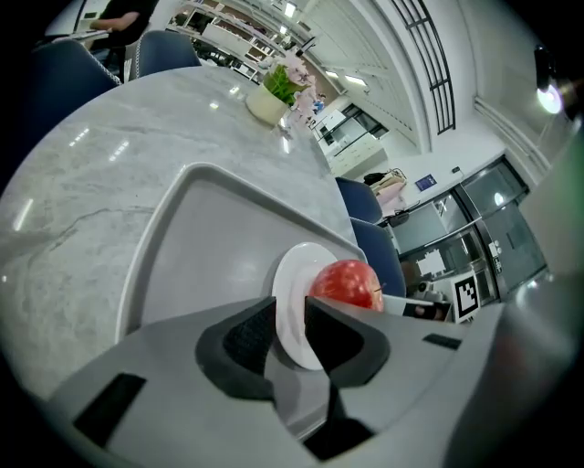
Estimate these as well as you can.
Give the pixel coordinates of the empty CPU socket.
I can't spot any empty CPU socket.
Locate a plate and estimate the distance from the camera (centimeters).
<292, 275>, 15.3 centimeters
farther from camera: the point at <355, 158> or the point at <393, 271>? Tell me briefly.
Farther: the point at <355, 158>
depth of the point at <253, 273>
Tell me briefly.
The point at <253, 273> sits about 13.4 centimeters away.
